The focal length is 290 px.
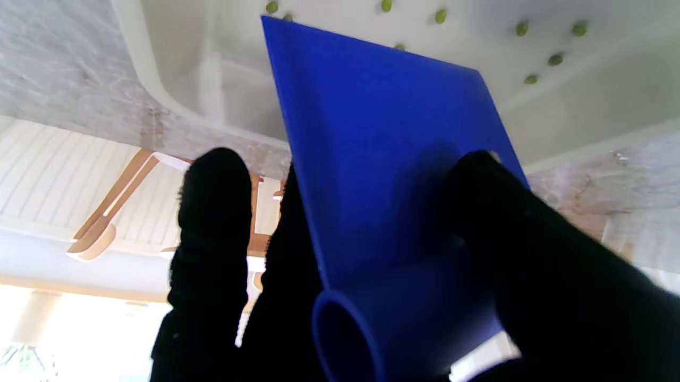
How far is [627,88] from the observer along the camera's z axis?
13.5 centimetres

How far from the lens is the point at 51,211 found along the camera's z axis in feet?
1.010

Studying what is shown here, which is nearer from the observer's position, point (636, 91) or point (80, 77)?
point (636, 91)

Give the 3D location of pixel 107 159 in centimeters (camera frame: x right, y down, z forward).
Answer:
(-27.5, -4.1, 35.1)

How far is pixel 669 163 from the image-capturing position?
225 mm

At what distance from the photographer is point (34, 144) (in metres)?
0.327

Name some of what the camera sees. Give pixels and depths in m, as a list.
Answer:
- tray floor [558,101]: 0.161 m

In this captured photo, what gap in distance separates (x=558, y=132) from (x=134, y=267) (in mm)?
400

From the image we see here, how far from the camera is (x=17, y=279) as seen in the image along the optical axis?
27.7cm

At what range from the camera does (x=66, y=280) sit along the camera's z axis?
294 millimetres

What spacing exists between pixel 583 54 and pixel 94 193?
0.447m

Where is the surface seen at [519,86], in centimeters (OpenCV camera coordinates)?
(10.8, -6.2, 16.7)

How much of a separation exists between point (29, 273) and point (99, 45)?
25.0 centimetres

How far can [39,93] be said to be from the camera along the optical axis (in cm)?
26.6

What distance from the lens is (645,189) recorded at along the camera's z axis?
274 mm

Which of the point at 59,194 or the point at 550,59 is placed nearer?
the point at 550,59

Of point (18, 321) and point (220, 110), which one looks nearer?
point (220, 110)

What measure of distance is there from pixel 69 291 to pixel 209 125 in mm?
263
